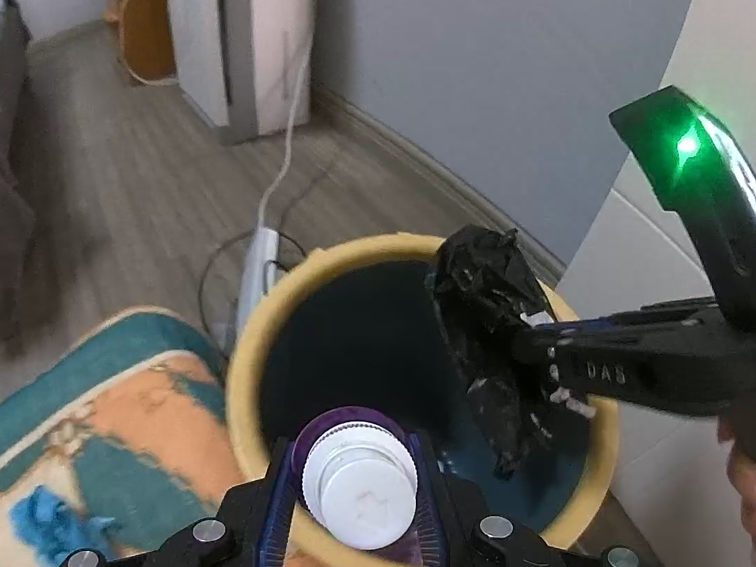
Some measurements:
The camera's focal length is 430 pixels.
If a spotlight sweeping sideways lit the white cap near (360, 474) first and then the white appliance near (233, 47), which way was it moving, left or right? left
To bring the white cap near (360, 474) horizontally closer to the white appliance near (233, 47), is moving it leftward in the image the wrong way? no
Would a depth camera at this viewpoint give the white cap near (360, 474) a greater depth reading than the white appliance near (233, 47)? no
After turning the picture upside down, would the white appliance near (233, 47) end up nearer the top edge than the white cap near (360, 474)? no
